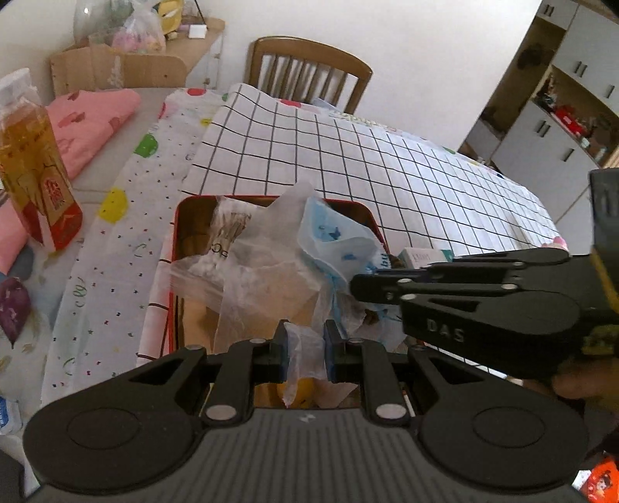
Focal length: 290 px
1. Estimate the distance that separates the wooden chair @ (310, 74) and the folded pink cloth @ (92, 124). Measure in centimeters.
The distance of the wooden chair @ (310, 74) from the folded pink cloth @ (92, 124) is about 92.1 centimeters.
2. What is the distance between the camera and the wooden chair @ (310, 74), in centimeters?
The wooden chair @ (310, 74) lies at roughly 98.9 centimeters from the camera.
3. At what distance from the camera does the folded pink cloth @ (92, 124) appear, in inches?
From the lens, the folded pink cloth @ (92, 124) is about 12.4 inches away.
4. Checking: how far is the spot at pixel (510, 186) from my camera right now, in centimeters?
The range from the camera to the spot at pixel (510, 186) is 63.2 centimeters.
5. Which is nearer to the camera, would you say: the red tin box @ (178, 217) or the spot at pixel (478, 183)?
Comparing how far the red tin box @ (178, 217) and the spot at pixel (478, 183) are from the camera, the nearer is the red tin box @ (178, 217).
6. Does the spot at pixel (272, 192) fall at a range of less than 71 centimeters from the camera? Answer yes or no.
yes
